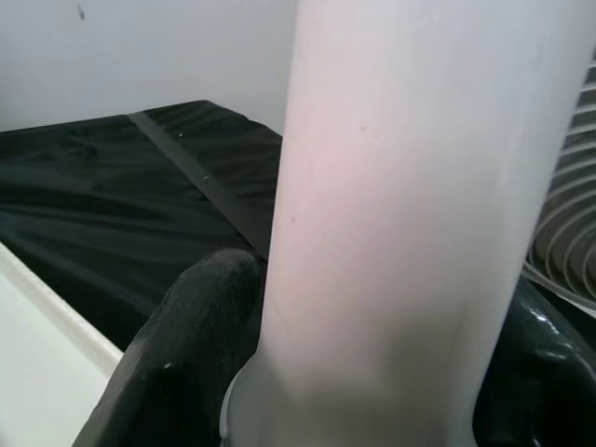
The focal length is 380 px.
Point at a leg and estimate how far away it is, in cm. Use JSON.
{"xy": [399, 185], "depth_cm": 5.2}
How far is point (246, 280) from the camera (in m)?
0.08
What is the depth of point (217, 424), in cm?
6.6
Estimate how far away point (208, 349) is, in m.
0.06
